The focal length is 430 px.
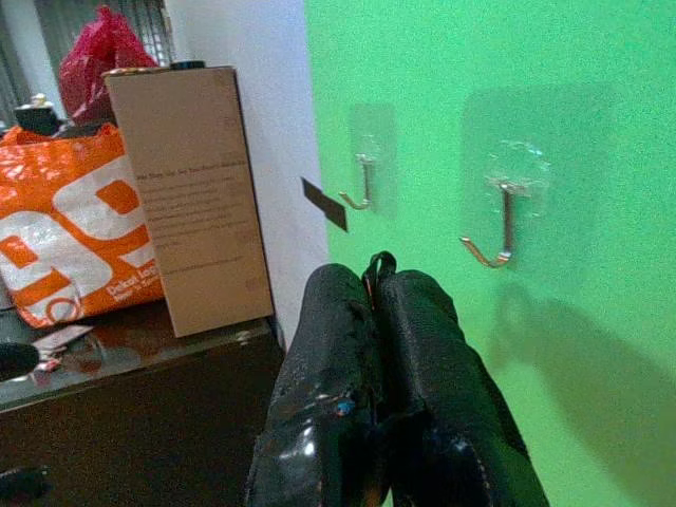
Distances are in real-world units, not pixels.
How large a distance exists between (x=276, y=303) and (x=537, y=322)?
0.581 metres

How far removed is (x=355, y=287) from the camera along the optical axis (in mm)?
82

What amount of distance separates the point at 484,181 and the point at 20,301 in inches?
34.22

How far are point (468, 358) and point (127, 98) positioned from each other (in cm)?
62.9

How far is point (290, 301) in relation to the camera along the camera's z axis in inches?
22.22

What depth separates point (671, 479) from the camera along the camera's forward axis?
10.3cm

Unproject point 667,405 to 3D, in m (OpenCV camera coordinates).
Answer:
(0.079, 0.037, 0.101)

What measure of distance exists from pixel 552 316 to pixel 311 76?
23.4 cm

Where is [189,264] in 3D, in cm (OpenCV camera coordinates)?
(-22.6, 2.5, 65.5)

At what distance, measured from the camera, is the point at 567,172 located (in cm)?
11.5

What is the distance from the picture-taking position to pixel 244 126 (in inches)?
24.48

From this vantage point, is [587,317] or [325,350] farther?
[587,317]

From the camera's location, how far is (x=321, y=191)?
0.324 metres

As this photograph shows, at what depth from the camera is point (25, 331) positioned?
77.0 centimetres

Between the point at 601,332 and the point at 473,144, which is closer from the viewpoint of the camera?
the point at 601,332

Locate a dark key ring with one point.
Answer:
(378, 261)

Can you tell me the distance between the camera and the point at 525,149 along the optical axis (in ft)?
0.416

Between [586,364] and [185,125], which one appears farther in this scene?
[185,125]
